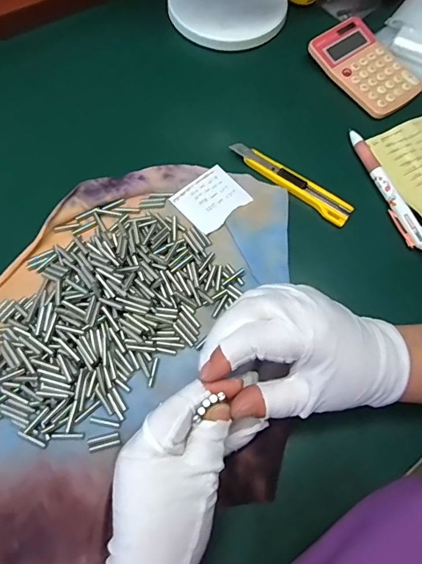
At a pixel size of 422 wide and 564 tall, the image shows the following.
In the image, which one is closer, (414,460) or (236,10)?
(414,460)

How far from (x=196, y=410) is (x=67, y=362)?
0.118 metres

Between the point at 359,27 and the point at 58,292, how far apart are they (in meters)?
0.428

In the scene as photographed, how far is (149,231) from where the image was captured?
363 mm

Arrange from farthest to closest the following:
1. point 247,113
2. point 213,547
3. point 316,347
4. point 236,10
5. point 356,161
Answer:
point 247,113 > point 236,10 > point 356,161 > point 213,547 > point 316,347

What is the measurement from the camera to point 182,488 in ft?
0.771

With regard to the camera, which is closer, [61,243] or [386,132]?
[61,243]

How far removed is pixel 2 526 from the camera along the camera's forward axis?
28.6cm

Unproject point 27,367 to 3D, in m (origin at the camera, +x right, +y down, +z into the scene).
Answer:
(-0.137, 0.064, 0.313)

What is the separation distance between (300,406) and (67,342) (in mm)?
179

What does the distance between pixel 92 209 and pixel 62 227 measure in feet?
0.100

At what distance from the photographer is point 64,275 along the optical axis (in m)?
0.345

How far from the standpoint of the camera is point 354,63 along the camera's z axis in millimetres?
442

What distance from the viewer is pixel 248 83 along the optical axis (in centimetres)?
51.6

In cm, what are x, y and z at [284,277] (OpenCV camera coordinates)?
(6.3, -0.4, 35.5)

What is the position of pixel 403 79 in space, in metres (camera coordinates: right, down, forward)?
(0.204, -0.215, 0.438)

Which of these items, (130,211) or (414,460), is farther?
(130,211)

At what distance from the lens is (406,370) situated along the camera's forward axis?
275 millimetres

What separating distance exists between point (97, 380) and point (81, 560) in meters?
0.117

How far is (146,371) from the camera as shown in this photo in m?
0.323

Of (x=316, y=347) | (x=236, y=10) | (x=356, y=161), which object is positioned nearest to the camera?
(x=316, y=347)

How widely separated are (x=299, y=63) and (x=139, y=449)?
1.422 feet

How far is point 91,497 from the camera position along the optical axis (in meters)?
0.294
